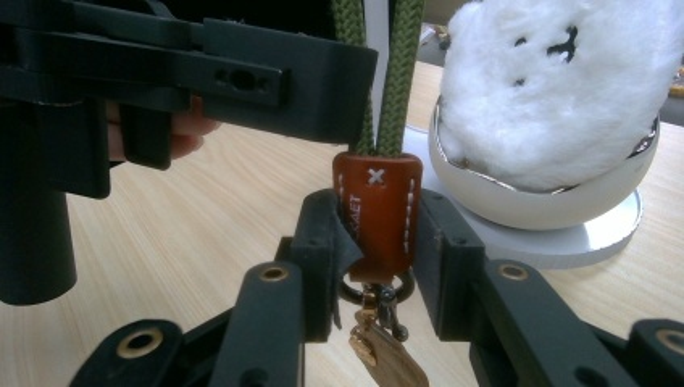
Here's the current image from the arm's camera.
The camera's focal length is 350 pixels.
Q: Can you tell if the small brass tag located at (387, 355) is more than 20 cm away from the camera? Write 1 for yes and 0 for no.
A: 0
Q: Measured from the camera, is point (567, 50) farther than point (323, 153)? Write 1 for yes and 0 for no.
A: 0
Q: distance camera point (589, 179)
Reply in plain English.
A: The camera is 18.4 cm from point (589, 179).
Q: What's the camera's distance to point (392, 212)? Reply in plain English.
A: It's about 8.0 cm away.
Q: At what distance from the camera does point (641, 39) appear? Reply in plain English.
A: That's 16.0 cm.
Q: For my depth test, please say which of point (465, 239) and point (163, 255) is the farther object. Reply in plain English.
A: The farther one is point (163, 255).
